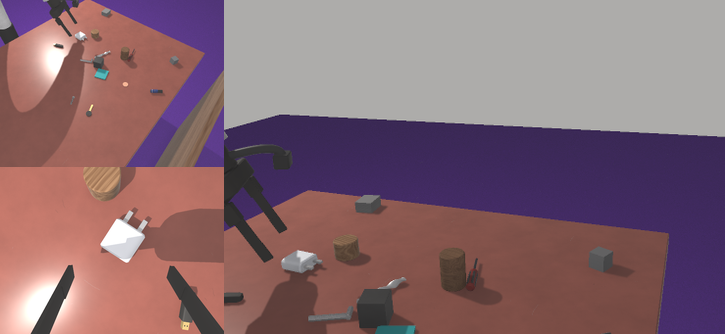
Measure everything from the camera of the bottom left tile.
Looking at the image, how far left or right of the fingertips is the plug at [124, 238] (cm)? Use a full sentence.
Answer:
The arm's lateral step to align the jaws with the plug at [124, 238] is 0.5cm right.
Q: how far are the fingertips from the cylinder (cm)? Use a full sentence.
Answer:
The distance from the fingertips to the cylinder is 10.1cm.
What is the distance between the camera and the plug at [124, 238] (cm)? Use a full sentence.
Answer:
From the lens, the plug at [124, 238] is about 15.2cm away.
